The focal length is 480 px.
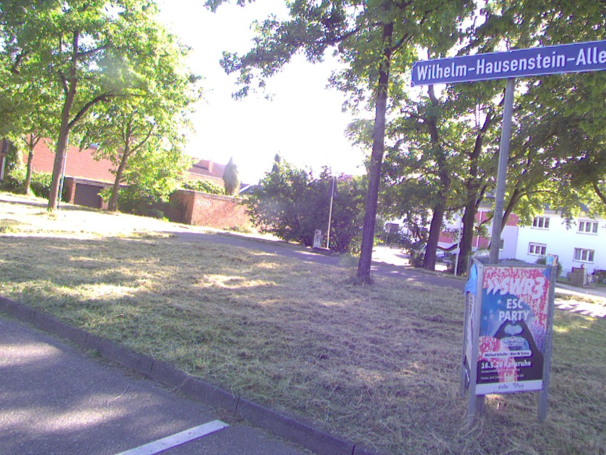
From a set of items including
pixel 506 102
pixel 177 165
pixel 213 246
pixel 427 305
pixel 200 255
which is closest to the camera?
pixel 506 102

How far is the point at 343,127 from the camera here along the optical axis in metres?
23.9

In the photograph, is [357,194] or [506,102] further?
[357,194]

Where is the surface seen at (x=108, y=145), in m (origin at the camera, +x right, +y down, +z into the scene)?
(-12.12, -4.93, 30.75)

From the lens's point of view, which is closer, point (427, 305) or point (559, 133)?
point (427, 305)

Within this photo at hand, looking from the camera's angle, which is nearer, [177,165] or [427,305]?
[427,305]

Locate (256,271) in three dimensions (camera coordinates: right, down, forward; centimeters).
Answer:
(-99, 91, 1066)

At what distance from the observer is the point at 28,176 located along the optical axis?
35.1 meters

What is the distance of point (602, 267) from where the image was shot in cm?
4365

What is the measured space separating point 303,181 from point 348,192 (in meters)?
3.72

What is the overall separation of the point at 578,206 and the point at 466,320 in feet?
55.4

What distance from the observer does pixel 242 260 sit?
39.5 ft

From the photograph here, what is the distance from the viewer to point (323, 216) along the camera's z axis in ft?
75.2

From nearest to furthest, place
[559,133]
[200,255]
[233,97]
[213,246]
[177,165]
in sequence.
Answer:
1. [233,97]
2. [200,255]
3. [213,246]
4. [559,133]
5. [177,165]

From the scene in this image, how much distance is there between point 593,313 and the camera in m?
11.4

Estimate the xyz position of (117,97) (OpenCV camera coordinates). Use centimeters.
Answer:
(-721, -490, 1919)

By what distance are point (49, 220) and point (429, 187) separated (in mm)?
15359

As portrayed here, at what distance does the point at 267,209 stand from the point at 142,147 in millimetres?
10677

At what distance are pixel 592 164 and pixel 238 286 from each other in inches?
540

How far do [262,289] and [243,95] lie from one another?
5172mm

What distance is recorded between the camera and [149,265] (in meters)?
9.53

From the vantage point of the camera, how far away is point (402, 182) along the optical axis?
30.5 m

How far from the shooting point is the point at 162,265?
31.5 ft
